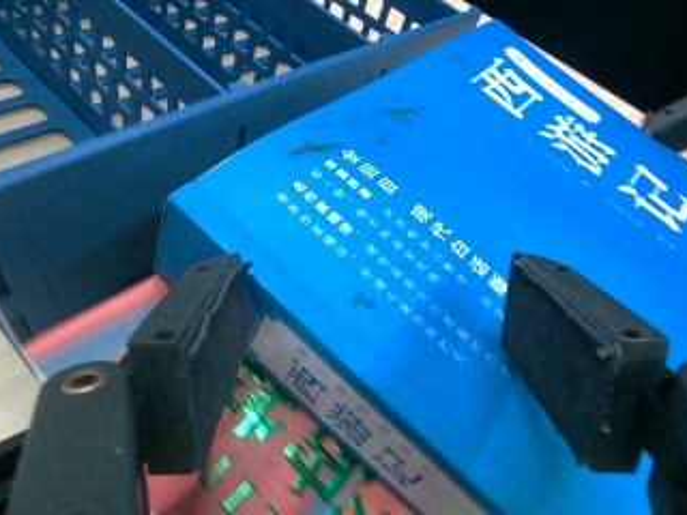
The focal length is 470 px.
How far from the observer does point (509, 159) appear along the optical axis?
15.6 centimetres

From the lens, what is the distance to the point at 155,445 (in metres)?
0.07

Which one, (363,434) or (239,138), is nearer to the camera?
(363,434)

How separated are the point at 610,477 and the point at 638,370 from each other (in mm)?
39

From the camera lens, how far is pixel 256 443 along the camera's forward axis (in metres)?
0.10

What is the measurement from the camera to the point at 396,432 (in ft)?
0.28

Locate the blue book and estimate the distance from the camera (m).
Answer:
[477,183], 0.139 m

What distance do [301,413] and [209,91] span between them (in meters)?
0.11

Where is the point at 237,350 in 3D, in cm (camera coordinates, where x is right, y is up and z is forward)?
(-2.0, -1.7, 8.6)

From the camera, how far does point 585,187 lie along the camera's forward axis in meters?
0.16

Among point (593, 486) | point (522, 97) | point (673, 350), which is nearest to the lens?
point (593, 486)

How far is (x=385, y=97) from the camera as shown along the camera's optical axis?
15.3 cm

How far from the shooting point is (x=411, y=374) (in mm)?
90

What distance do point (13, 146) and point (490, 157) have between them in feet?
0.74

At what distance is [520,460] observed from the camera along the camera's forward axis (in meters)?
0.09

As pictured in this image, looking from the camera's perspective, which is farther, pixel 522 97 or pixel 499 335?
pixel 522 97

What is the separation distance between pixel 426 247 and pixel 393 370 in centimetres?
3.4

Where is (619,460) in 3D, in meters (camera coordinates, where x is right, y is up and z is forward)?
(0.040, -0.029, 0.068)
